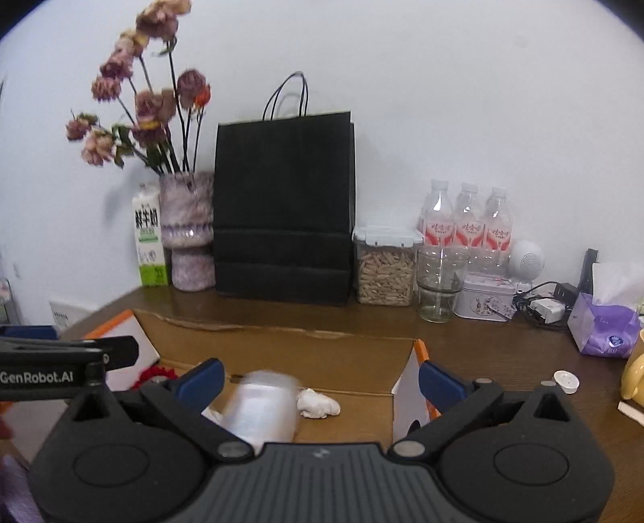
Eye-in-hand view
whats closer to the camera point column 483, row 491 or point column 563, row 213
Point column 483, row 491.

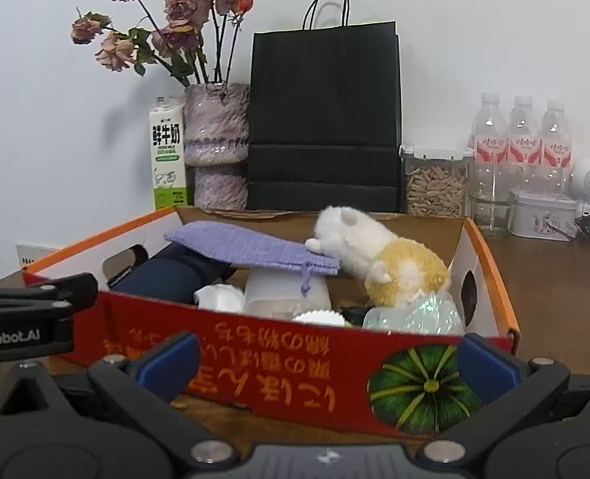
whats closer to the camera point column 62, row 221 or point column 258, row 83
Point column 258, row 83.

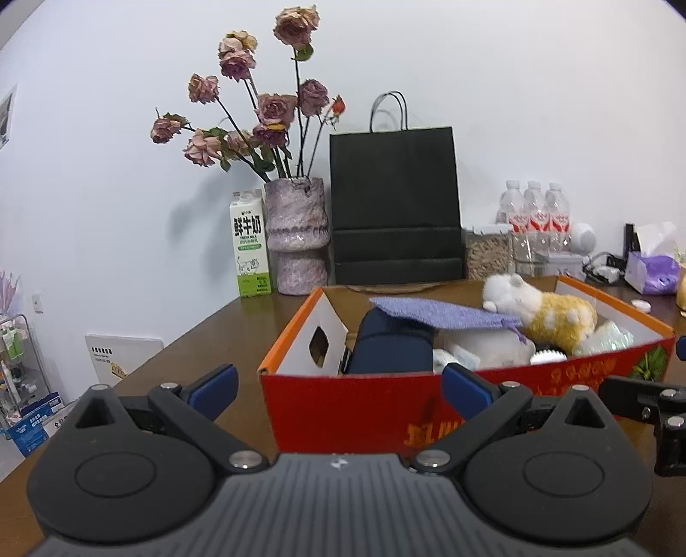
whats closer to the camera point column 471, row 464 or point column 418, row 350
Point column 471, row 464.

